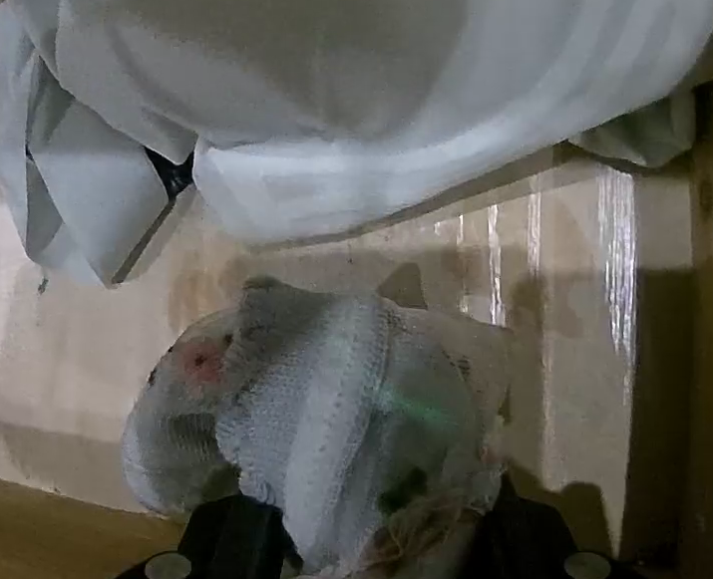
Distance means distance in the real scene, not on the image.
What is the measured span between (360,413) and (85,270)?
0.474 feet

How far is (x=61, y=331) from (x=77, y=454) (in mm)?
45

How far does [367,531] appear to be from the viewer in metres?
0.095

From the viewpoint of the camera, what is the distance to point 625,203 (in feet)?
0.514

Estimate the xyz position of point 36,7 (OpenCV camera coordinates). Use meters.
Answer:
(-0.082, -0.072, 0.130)

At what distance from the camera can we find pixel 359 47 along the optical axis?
4.37 inches

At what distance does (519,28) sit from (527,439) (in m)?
0.107

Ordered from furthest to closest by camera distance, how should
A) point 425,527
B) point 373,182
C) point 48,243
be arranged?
point 48,243
point 373,182
point 425,527

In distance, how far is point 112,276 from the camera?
0.190m

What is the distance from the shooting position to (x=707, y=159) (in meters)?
0.134

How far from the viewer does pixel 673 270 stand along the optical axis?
15.2cm

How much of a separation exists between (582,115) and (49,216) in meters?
0.154

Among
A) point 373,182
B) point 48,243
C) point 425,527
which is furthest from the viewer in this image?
point 48,243

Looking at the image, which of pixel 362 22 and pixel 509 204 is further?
pixel 509 204

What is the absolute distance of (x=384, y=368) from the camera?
0.102 m

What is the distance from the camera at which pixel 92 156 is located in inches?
6.68

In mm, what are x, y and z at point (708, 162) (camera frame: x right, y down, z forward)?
(87, -32, 132)

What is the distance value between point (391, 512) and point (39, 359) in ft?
0.546

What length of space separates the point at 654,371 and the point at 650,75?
0.084 metres

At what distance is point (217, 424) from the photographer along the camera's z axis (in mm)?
109

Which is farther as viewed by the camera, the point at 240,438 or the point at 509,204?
the point at 509,204

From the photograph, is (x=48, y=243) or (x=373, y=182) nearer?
(x=373, y=182)

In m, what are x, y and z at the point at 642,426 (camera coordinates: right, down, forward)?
(0.077, 0.037, 0.151)
